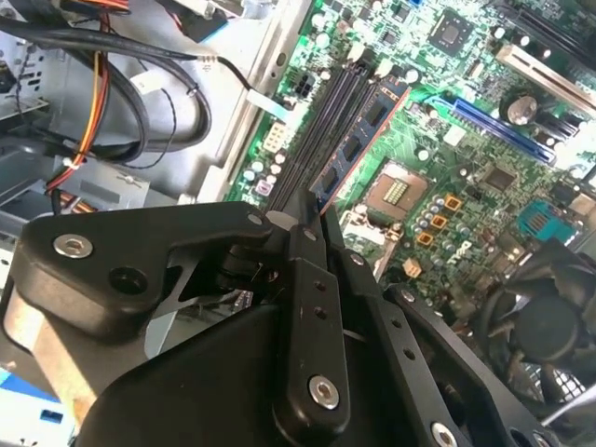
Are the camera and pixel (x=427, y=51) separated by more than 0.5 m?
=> no
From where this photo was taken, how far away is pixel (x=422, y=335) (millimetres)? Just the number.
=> 103
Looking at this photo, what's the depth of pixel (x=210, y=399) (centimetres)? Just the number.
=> 6.0
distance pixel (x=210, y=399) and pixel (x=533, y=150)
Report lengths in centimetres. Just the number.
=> 28.8
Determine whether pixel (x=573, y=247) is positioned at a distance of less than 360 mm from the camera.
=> yes
